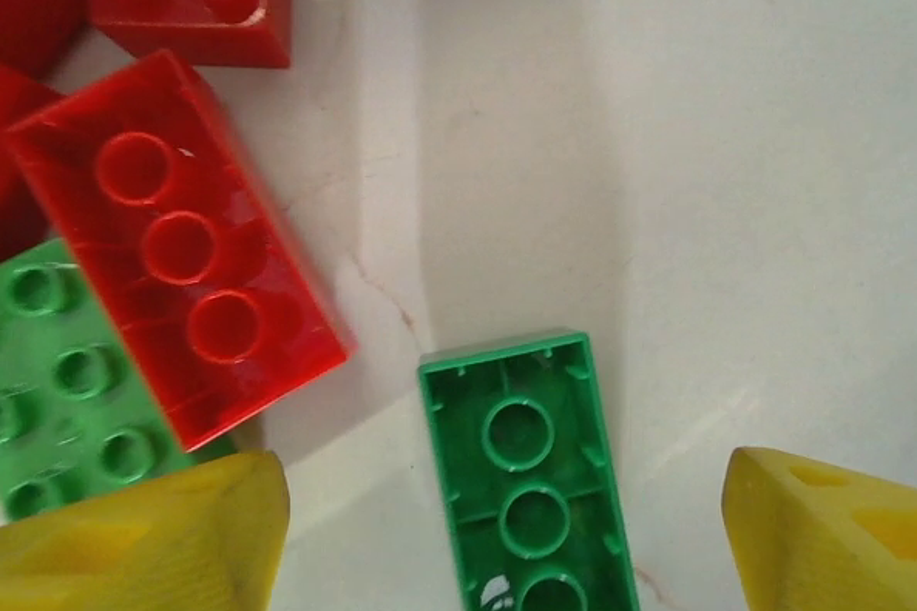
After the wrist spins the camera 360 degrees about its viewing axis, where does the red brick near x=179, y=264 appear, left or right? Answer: left
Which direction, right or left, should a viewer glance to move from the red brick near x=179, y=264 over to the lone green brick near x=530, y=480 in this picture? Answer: right
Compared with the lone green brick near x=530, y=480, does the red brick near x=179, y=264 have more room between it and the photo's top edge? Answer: no
